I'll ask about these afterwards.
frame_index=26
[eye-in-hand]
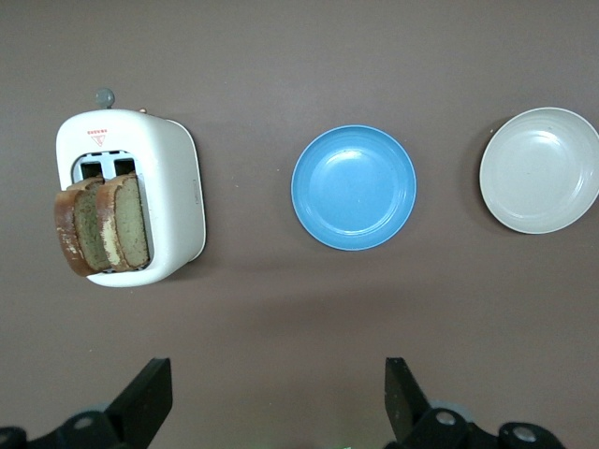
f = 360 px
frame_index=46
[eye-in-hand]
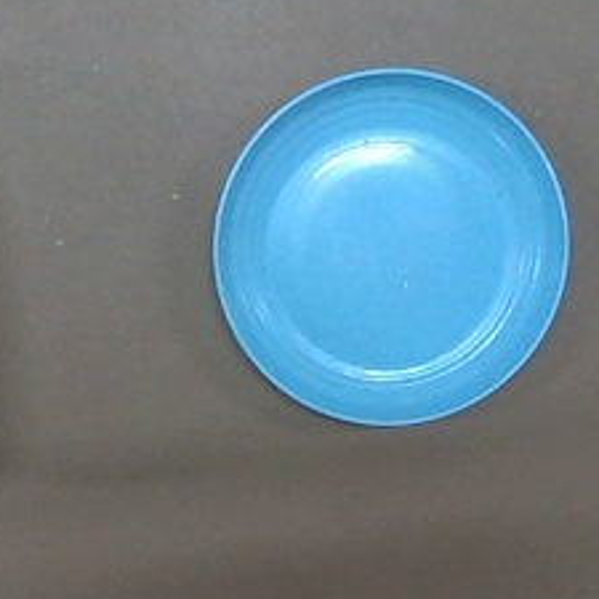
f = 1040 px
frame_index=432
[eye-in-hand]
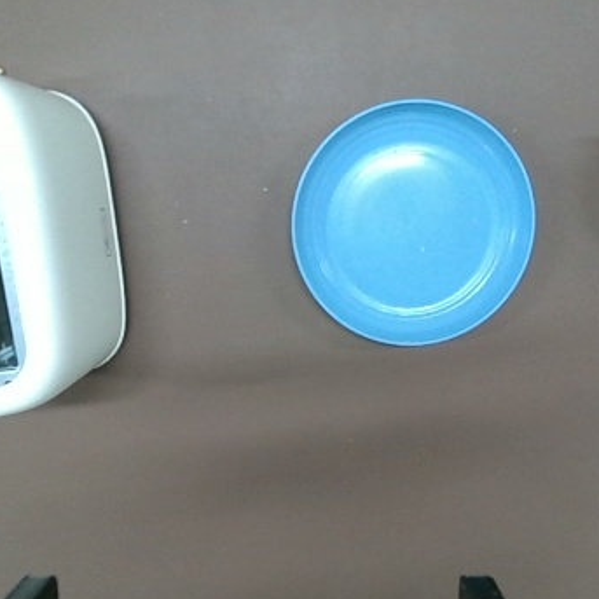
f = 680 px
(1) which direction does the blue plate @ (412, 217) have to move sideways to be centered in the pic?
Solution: left
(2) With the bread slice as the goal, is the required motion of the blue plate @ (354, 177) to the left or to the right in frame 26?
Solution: left
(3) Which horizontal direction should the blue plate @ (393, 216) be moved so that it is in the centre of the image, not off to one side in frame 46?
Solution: left
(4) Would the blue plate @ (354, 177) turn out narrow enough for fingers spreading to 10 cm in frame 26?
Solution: no
